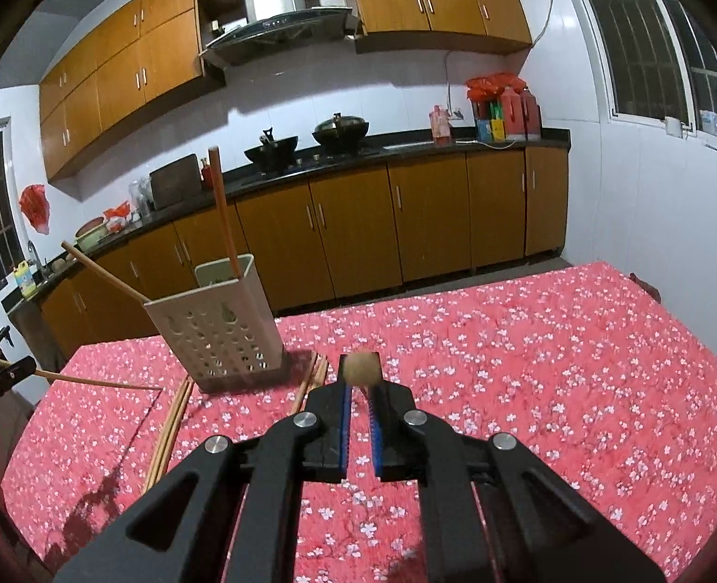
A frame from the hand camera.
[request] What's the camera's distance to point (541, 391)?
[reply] 24.0 cm
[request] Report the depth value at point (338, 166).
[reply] 124.7 cm
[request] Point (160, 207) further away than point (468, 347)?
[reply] Yes
